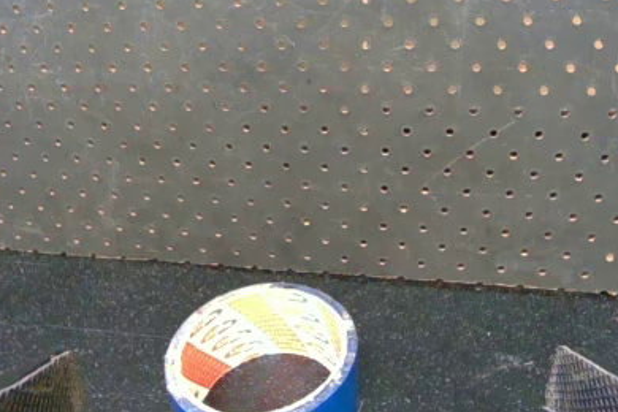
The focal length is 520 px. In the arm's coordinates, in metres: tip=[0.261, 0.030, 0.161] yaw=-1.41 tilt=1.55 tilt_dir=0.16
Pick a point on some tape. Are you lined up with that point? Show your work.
Tape: pixel (265, 381)
Going straight down, the gripper lands: below the image
Error right in the image: about -0.037 m
Error up in the image: about 0.129 m
Image right, in the arm's axes = (cos(yaw), sin(yaw)) = (cos(-1.41), sin(-1.41)) = (0.160, -0.987)
Image up, in the arm's axes = (-sin(yaw), cos(yaw)) = (0.987, 0.160)
Move = error right * image right + error up * image up = -0.037 * (0.160, -0.987) + 0.129 * (0.987, 0.160) = (0.121, 0.057) m
New position = tip + move = (0.261, 0.030) + (0.121, 0.057) = (0.382, 0.087) m
Length of the move = sqrt(0.121^2 + 0.057^2) = 0.134 m
Lined up (within 0.02 m)? 0.134 >= 0.02, so no
